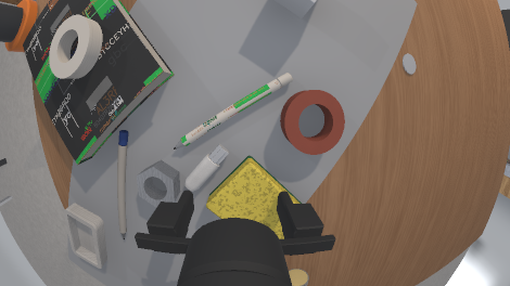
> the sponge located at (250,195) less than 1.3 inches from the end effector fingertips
yes
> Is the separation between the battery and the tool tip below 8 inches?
yes
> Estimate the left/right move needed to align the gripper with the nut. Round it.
left: 3 inches
